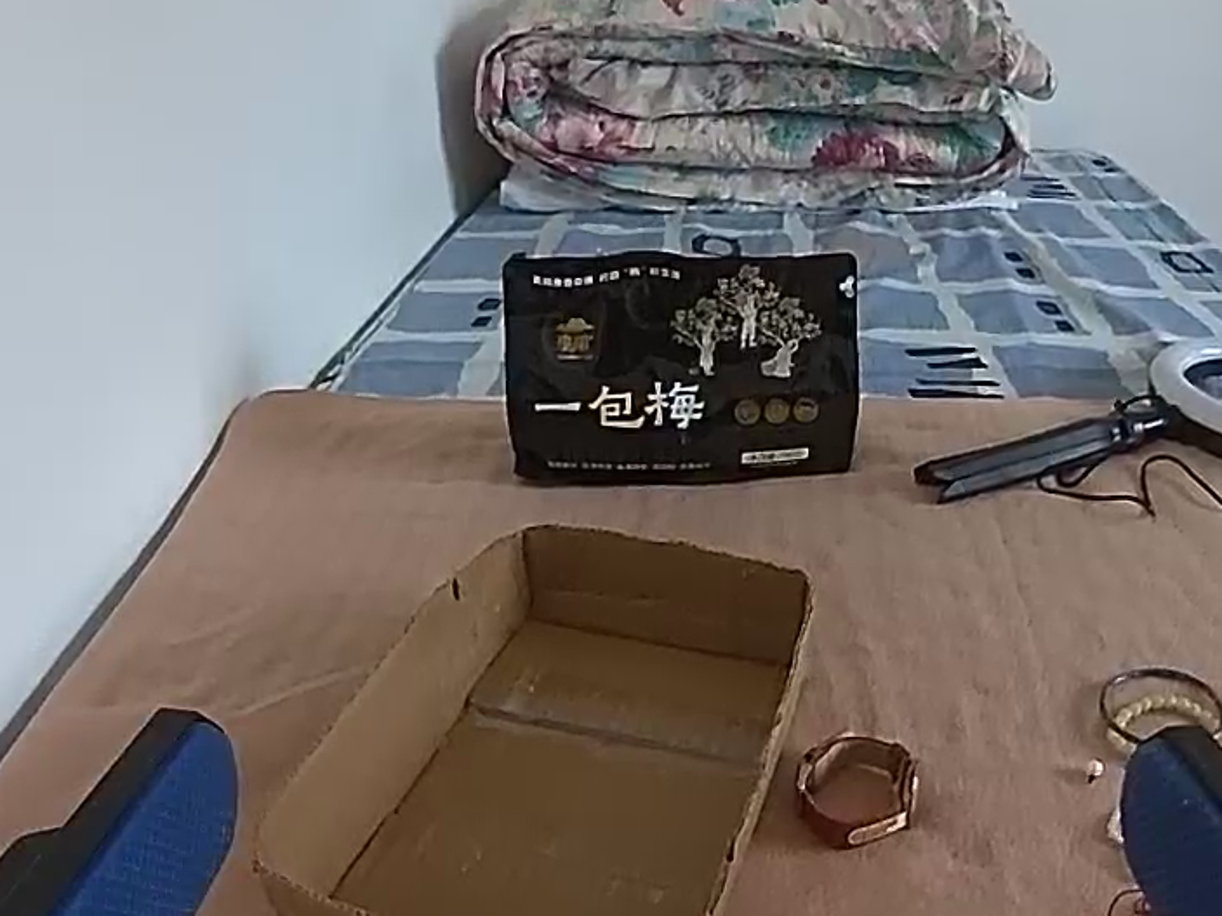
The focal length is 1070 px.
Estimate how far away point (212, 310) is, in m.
0.748
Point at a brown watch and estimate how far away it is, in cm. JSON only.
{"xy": [854, 755], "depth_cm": 47.6}
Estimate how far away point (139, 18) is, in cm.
61.0
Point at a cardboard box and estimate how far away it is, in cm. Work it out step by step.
Position in the image: (525, 817)
Opposite edges: (359, 693), (751, 833)
Size in pixels = √((751 − 359)² + (833 − 693)²) = 416 px
True size ≈ 18.2 cm
Distance = focal length × true size / size in pixels = 1070 × 18.2 / 416 = 46.8 cm
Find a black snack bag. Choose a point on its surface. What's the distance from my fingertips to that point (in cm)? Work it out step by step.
Where the fingertips would meet: at (668, 700), depth ≈ 13.1 cm
Black snack bag: at (642, 364), depth ≈ 69.7 cm
Forward = object depth − fingertip depth = 69.7 − 13.1 = 56.6 cm
Right of the fingertips ≈ -1.8 cm
Down from the fingertips ≈ -7.2 cm
Distance = √(forward² + right² + down²) = √(56.6² + (-1.8)² + (-7.2)²) = 57.1 cm
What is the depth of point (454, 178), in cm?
137.5
